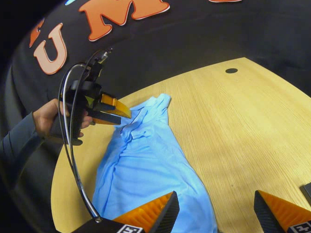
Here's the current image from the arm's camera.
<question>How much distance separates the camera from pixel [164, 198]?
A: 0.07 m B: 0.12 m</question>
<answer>B: 0.12 m</answer>
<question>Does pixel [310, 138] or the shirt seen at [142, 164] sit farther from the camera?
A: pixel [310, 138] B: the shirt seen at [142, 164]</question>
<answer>B: the shirt seen at [142, 164]</answer>
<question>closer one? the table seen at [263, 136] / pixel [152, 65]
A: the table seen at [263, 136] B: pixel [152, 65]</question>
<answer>A: the table seen at [263, 136]</answer>
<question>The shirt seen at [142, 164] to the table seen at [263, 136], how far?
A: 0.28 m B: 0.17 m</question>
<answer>A: 0.28 m</answer>
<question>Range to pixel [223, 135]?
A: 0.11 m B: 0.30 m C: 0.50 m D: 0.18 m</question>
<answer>B: 0.30 m</answer>
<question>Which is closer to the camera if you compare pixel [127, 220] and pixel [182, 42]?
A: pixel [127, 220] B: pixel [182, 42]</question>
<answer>A: pixel [127, 220]</answer>
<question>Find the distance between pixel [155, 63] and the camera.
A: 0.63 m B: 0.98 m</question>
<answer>A: 0.63 m</answer>
